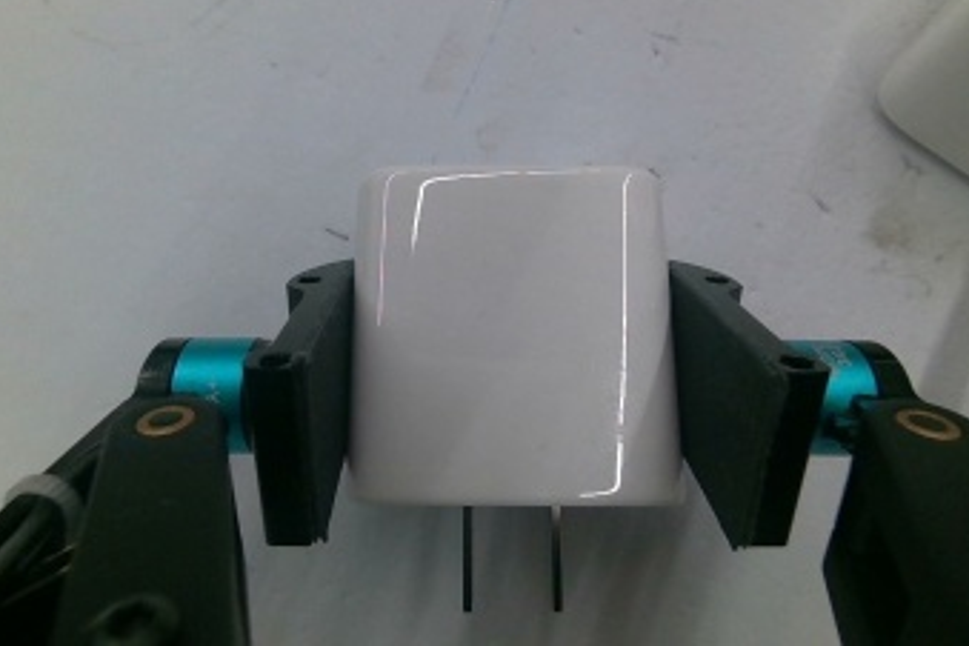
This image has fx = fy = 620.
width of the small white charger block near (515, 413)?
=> Approx. 4.1 cm
